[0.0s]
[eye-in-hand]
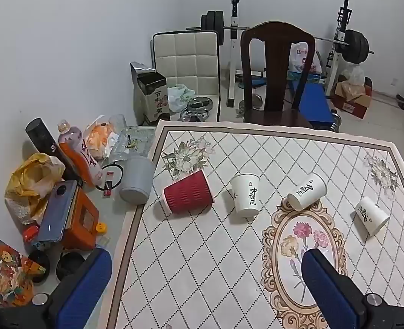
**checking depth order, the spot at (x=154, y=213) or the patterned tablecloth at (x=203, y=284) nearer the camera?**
The patterned tablecloth at (x=203, y=284).

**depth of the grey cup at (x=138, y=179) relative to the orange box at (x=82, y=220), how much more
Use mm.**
73 mm.

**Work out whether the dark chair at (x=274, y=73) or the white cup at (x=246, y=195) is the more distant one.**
The dark chair.

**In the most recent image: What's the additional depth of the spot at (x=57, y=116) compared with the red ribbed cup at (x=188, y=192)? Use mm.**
83 mm.

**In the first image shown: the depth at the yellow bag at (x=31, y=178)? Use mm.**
448 mm.

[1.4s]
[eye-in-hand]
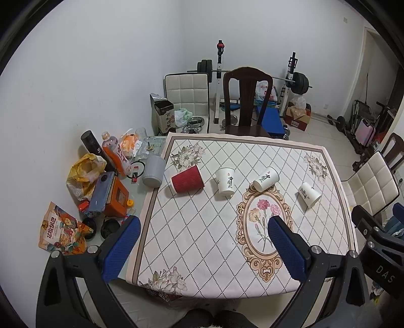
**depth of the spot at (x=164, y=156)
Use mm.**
696 mm.

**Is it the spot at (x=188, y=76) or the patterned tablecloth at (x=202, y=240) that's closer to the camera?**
The patterned tablecloth at (x=202, y=240).

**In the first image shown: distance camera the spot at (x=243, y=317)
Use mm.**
390 mm.

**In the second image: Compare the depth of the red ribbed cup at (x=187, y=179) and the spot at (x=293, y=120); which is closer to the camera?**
The red ribbed cup at (x=187, y=179).

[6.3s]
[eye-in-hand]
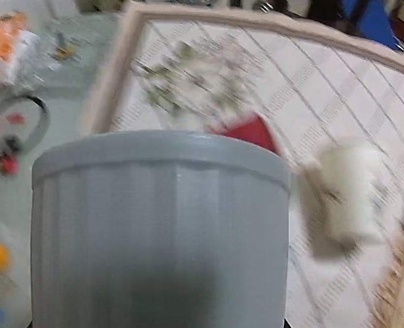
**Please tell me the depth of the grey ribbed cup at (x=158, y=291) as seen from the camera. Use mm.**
63 mm.

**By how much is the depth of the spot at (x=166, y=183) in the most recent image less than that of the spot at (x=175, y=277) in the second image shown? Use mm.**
321 mm.

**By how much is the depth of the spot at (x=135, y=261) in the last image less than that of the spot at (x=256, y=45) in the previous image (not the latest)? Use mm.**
1435 mm.

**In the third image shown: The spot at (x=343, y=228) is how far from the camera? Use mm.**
256 mm.

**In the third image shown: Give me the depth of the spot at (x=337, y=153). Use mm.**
274 mm.

